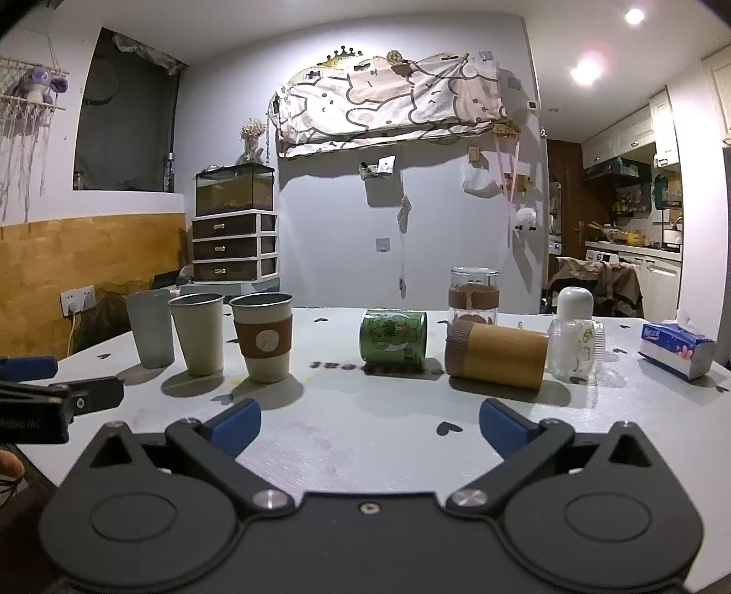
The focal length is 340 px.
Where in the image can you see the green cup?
(394, 336)

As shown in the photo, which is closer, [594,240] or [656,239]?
[656,239]

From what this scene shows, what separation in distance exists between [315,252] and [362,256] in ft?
0.68

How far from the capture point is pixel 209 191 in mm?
1231

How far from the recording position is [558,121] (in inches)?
86.14

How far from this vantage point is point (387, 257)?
133.1cm

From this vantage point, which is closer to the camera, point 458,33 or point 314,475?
point 314,475

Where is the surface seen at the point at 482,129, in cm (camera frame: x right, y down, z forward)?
(40.8, -70.8, 109.2)

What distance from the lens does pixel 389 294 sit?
136.2 centimetres

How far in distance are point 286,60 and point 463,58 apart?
0.78 meters

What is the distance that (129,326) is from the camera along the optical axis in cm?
95.2

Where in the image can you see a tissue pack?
(676, 349)

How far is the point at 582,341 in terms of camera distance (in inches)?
14.27

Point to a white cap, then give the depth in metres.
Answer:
[575, 304], 0.442 metres

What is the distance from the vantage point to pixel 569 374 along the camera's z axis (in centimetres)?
38.3

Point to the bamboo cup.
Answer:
(498, 349)

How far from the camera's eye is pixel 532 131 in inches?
42.22

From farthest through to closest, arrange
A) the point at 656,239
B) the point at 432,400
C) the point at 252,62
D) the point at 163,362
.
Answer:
1. the point at 656,239
2. the point at 252,62
3. the point at 163,362
4. the point at 432,400

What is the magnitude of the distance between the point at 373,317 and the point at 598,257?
2.83 meters

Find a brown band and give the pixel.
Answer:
(473, 292)

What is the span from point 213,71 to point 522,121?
1.50 metres

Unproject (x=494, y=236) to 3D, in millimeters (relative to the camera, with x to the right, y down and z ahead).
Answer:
(462, -311, 1217)
